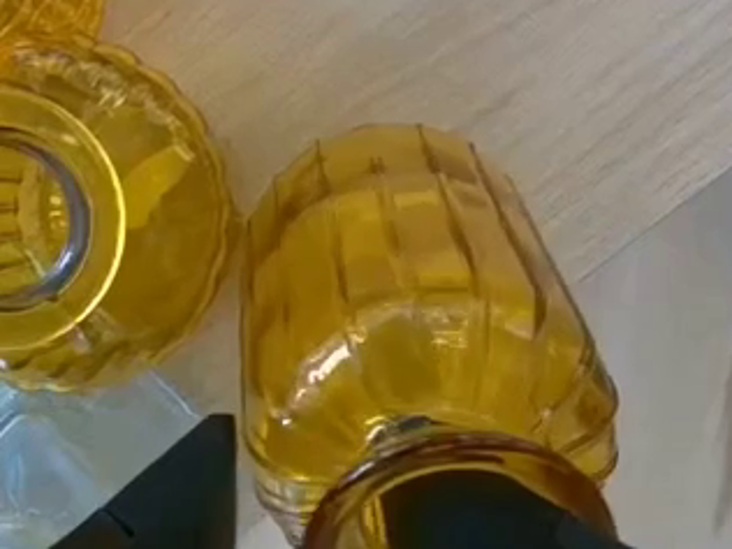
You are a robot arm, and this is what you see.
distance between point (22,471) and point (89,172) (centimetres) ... 5.8
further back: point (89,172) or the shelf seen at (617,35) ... shelf seen at (617,35)
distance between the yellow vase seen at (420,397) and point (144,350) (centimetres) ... 4.3
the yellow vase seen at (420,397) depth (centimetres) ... 9.9
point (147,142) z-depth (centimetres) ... 10.9
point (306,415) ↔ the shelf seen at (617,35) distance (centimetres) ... 14.3
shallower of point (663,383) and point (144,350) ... point (144,350)
